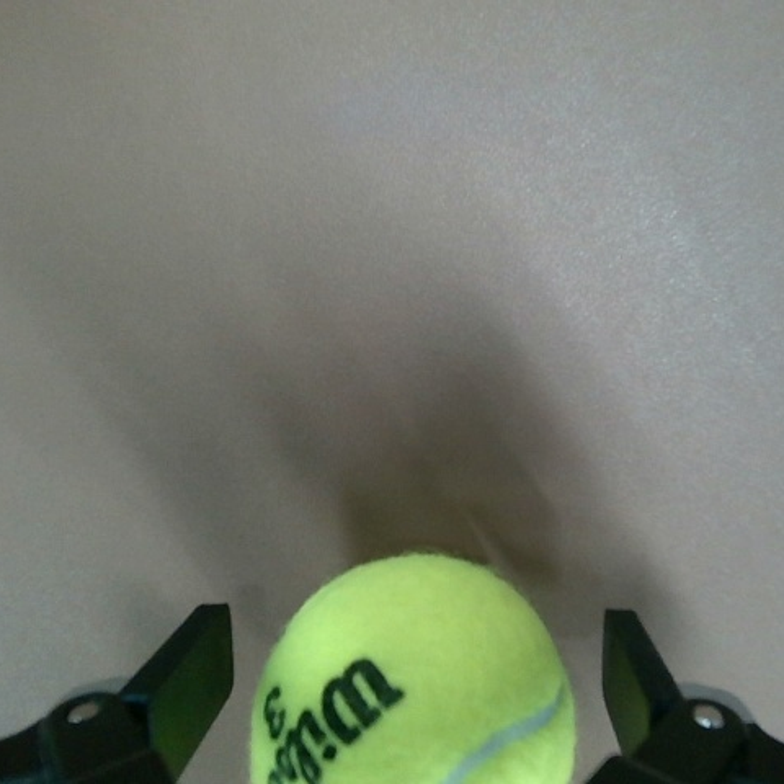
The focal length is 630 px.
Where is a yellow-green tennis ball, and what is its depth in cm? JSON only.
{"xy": [415, 673], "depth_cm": 11.3}
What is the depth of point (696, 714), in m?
0.105
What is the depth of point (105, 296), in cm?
16.2
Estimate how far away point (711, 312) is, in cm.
15.3
